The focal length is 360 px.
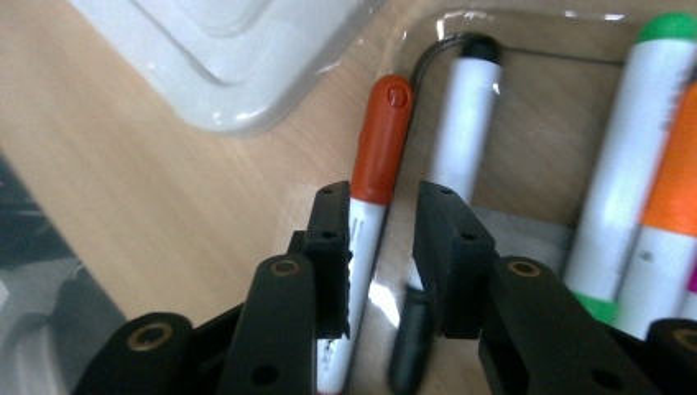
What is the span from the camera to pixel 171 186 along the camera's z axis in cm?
18.1

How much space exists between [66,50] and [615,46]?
25.9 centimetres

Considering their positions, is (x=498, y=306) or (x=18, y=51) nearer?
(x=498, y=306)

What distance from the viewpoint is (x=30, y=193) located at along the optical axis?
209 mm

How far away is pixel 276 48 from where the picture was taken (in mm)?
153

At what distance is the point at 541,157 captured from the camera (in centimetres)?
13.4

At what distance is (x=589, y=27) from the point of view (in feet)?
0.416

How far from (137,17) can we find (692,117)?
0.735 ft

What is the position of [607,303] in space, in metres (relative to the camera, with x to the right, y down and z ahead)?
(0.083, 0.034, 0.113)

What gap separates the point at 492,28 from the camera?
13.5 cm

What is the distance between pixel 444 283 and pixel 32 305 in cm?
25.9

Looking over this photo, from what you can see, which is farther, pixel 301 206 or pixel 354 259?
pixel 301 206

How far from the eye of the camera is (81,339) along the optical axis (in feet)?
0.677

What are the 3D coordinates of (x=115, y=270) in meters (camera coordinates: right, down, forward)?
(-0.127, 0.040, 0.195)

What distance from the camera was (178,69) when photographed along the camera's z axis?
6.57 inches

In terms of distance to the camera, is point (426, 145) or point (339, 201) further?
point (426, 145)

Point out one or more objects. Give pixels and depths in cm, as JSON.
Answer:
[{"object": "black-capped marker", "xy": [466, 116], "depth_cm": 12.9}, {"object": "red-capped marker", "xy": [378, 148], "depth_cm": 13.5}]

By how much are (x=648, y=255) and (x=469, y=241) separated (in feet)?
0.254
